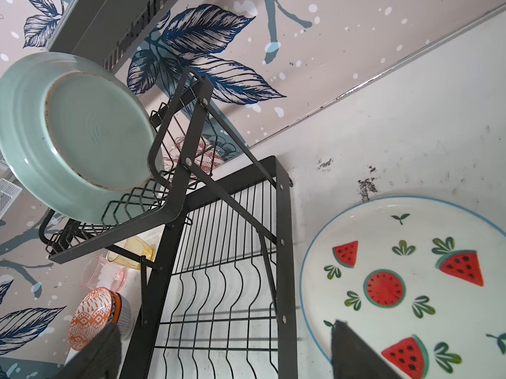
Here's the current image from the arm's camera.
Q: Would cropping away the left half of the photo leave the part of the cream flowered plate at 414,270 in it?
[A] no [B] yes
A: [B] yes
Q: If the photo were rotated 180 degrees, which side would the cream flowered plate at 414,270 end up on, left or right?
[A] left [B] right
A: [A] left
Q: For the pale mint plate at 75,133 to be kept by the crop, which half of the frame should be trimmed off, left or right?
[A] left [B] right
A: [B] right
Q: Which side of centre would the pale mint plate at 75,133 appear on in a copy of this photo wrongly mirrored left-to-right twice, left or right?
[A] left [B] right
A: [A] left
